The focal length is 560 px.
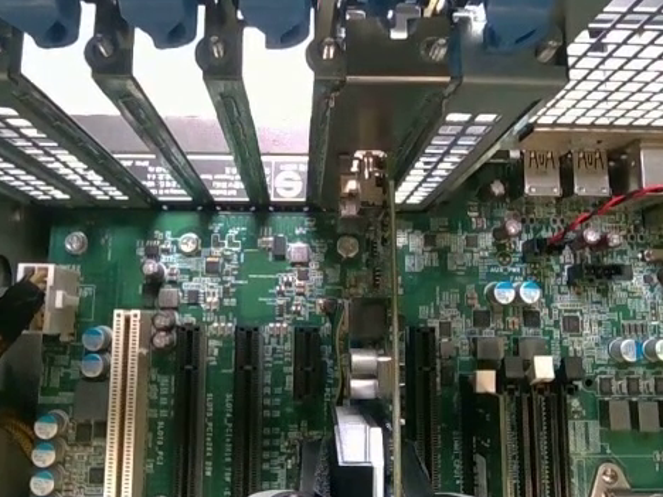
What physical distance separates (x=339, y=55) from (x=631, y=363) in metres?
0.17

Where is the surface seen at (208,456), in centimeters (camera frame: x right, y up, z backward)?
(-4.3, -7.3, -19.4)

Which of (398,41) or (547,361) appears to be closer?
(398,41)

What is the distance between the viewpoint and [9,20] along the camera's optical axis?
3.58 inches

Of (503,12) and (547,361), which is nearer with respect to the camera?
(503,12)

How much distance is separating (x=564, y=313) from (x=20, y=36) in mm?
192

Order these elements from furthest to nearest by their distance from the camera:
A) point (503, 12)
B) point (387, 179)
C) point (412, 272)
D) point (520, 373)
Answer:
point (412, 272)
point (520, 373)
point (387, 179)
point (503, 12)

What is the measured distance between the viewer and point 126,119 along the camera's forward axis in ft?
0.40

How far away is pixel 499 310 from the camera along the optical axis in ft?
0.68

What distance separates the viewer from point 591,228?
204 mm

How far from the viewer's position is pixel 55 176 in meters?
0.16

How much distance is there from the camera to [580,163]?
0.20 metres

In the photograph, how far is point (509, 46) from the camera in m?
0.10

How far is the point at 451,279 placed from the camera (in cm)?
20.9

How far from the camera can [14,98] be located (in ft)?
0.35

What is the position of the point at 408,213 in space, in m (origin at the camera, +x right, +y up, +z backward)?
(0.029, 0.013, -0.212)

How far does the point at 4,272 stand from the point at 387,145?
0.14 m

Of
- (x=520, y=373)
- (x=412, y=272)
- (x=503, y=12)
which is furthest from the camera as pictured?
(x=412, y=272)

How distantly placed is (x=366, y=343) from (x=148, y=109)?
77 millimetres

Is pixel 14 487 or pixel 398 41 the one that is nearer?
pixel 398 41

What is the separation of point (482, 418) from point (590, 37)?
0.398 ft

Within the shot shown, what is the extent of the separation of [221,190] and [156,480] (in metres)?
0.10

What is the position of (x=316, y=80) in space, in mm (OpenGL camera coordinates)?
(-3, 31, -104)
